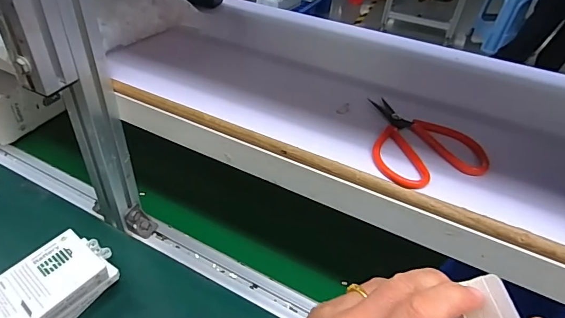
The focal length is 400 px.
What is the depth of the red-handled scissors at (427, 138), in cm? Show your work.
Edge pixels: (369, 101), (485, 153)
Real size parallel to the image plane ~ 12.3 cm
Size in the image = sqrt((485 - 369)**2 + (153 - 101)**2) = 127 px
Depth = focal length * real size / size in the image = 400 * 12.3 / 127 = 38.7 cm
